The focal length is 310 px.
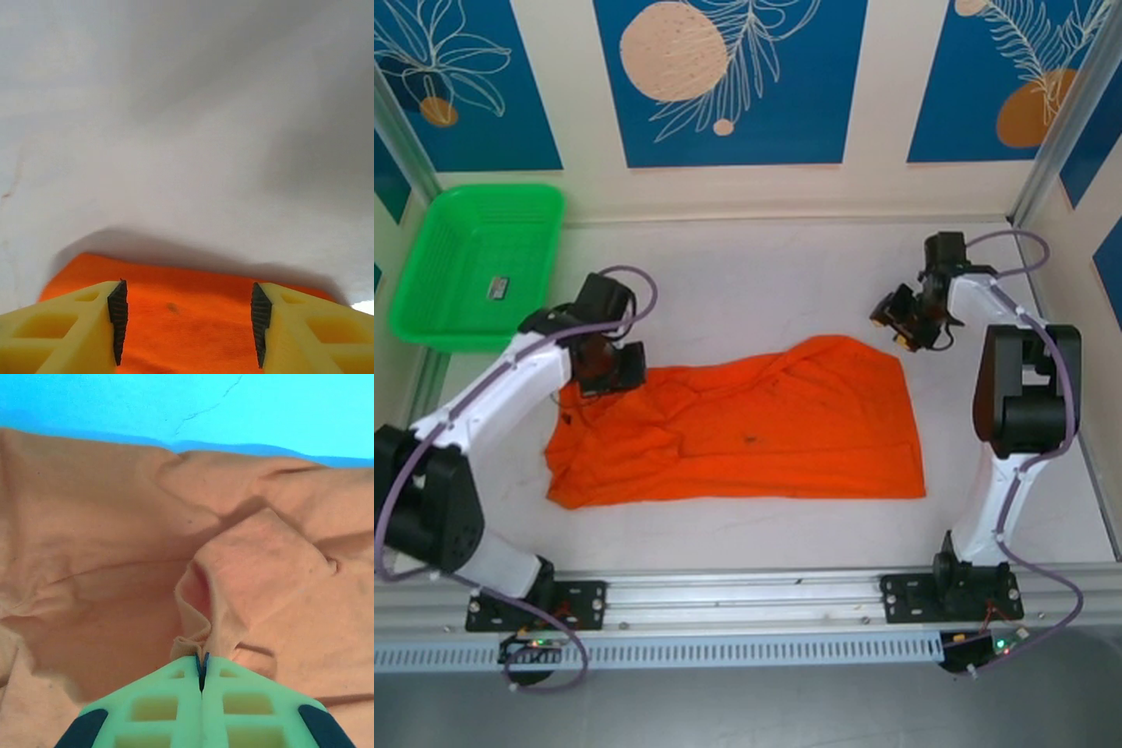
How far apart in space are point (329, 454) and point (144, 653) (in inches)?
6.93

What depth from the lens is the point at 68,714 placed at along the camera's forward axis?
19.8 centimetres

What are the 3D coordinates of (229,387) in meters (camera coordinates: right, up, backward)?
(0.026, 0.104, -0.182)

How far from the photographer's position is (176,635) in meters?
0.194

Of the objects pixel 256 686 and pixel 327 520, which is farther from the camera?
pixel 327 520

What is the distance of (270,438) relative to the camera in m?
0.190

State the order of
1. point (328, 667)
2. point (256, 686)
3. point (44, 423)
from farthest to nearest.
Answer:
point (328, 667) > point (44, 423) > point (256, 686)

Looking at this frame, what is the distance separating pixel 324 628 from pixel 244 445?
0.138 m

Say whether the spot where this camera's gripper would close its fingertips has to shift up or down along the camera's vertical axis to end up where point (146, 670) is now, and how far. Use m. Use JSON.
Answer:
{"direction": "down", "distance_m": 0.034}

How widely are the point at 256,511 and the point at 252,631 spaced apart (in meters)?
0.081

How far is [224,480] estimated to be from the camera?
0.182m

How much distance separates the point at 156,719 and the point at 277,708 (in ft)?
0.094

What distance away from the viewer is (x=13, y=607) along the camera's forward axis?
0.539 feet

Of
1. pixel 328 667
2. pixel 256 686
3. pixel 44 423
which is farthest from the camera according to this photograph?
pixel 328 667

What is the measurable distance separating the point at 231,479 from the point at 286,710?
145mm

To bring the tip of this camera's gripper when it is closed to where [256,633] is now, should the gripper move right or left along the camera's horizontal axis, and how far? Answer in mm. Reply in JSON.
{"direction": "right", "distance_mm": 43}

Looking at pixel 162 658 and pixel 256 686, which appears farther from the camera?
pixel 162 658

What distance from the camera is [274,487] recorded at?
0.618 ft

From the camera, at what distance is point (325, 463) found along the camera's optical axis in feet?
0.647

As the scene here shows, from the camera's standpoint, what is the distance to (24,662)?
18.2cm

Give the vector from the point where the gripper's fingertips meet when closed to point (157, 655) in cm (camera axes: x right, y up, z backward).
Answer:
(-2.3, -2.4, -9.9)

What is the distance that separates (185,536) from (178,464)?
43 mm

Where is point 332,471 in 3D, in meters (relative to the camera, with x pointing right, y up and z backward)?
(0.093, 0.057, -0.192)

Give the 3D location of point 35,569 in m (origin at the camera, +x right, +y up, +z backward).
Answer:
(-0.083, -0.004, -0.170)

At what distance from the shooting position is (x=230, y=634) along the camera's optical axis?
0.188 m

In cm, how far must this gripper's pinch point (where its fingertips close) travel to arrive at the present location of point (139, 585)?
10.2

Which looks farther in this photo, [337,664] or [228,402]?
[337,664]
